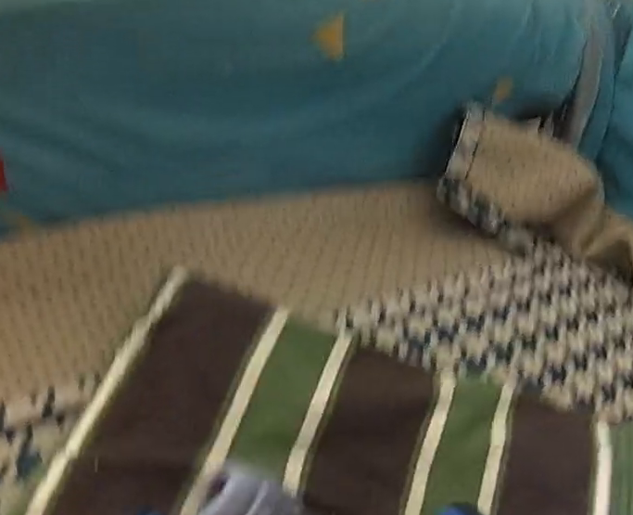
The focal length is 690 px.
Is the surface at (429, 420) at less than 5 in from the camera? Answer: no
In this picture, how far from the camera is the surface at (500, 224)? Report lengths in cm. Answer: around 43.7 cm
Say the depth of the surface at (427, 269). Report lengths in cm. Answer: around 39.7 cm
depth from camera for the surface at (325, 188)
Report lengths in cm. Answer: around 40.1 cm
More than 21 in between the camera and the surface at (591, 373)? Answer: no
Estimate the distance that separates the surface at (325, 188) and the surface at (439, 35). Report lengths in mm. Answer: around 111 mm
